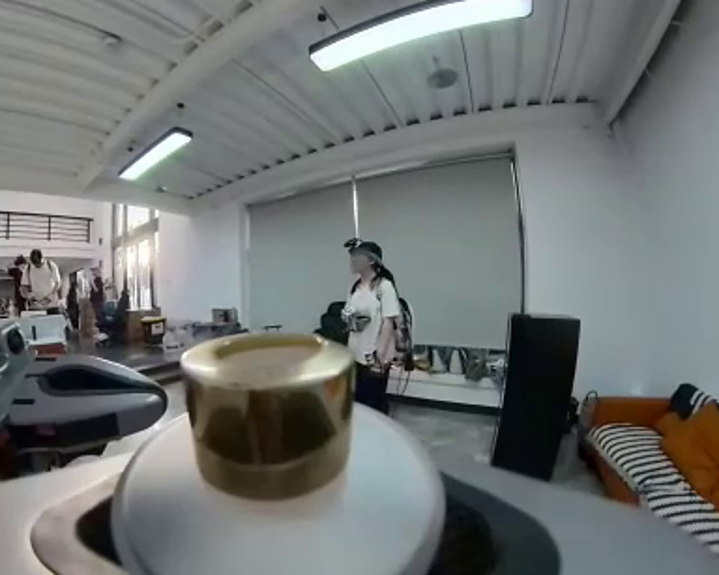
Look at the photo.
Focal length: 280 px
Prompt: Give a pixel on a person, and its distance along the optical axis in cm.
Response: (373, 313), 196 centimeters

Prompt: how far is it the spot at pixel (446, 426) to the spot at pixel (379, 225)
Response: I'd say 230 centimeters.

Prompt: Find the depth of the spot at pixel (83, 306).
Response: Its depth is about 445 centimeters.

